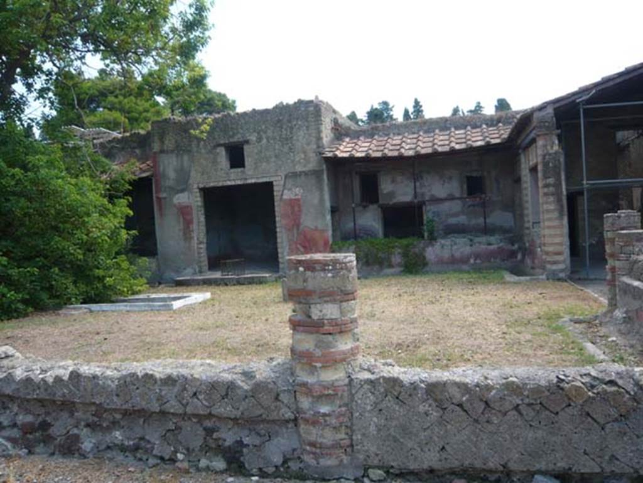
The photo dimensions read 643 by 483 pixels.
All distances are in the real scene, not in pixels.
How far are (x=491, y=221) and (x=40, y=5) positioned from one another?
38.5ft

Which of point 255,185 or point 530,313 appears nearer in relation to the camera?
point 530,313

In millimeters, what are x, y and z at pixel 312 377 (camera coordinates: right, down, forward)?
(-58, 875, 3260)

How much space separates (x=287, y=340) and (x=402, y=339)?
133 centimetres

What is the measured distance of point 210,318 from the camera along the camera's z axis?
26.8ft

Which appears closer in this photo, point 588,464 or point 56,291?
point 588,464

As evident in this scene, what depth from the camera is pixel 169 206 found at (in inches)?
588

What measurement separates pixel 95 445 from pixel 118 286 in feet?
24.1

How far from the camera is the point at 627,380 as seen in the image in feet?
9.43

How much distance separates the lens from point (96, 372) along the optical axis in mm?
3686

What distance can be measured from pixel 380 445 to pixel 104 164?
419 inches

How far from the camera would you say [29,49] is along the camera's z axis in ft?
33.5

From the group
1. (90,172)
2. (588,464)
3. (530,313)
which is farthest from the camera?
(90,172)

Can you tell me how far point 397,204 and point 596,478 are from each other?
468 inches

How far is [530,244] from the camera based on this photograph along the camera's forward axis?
11.7 meters

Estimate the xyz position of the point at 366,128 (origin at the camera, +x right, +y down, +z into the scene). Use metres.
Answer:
(1.35, -3.39, 15.24)

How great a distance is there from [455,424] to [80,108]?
1268cm

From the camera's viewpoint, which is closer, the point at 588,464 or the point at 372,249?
the point at 588,464

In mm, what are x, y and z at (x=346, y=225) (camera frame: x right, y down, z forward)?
(753, -483, 15031)

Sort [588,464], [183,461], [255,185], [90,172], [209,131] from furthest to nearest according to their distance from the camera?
[255,185] → [209,131] → [90,172] → [183,461] → [588,464]

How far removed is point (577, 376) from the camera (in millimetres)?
2951

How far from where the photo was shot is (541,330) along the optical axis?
576 cm

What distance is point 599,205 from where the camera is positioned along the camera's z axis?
1313 centimetres
